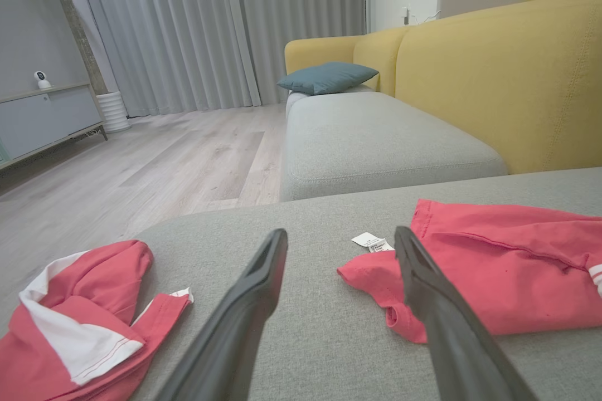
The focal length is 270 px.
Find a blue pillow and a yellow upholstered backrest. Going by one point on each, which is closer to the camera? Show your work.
Blue pillow: at (333, 77), depth ≈ 159.1 cm
Yellow upholstered backrest: at (548, 74), depth ≈ 56.9 cm
Depths: 56.9 < 159.1
Answer: yellow upholstered backrest
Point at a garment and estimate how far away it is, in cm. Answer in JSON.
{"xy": [73, 354], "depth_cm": 19.4}
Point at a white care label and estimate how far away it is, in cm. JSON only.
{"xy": [365, 240], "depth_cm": 32.6}
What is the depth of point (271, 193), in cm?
131.3
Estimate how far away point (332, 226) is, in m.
0.362
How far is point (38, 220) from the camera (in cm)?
120.8
